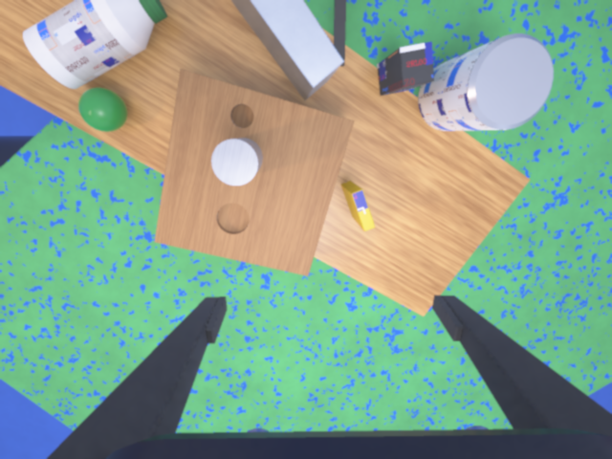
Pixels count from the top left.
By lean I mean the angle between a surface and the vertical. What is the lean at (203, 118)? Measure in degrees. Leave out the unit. 90
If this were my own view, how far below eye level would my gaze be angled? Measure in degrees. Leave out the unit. 73
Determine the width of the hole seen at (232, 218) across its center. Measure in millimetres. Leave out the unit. 34
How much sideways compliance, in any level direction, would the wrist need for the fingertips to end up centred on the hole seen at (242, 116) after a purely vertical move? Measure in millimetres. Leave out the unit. 93
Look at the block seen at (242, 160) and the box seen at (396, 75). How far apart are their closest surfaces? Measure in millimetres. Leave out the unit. 50
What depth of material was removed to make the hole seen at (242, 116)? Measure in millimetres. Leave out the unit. 10
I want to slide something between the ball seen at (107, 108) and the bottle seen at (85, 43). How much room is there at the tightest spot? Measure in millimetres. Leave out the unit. 7
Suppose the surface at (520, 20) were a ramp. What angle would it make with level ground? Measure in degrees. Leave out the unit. 0
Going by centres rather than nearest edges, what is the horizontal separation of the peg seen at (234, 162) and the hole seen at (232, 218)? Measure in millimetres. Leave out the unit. 64
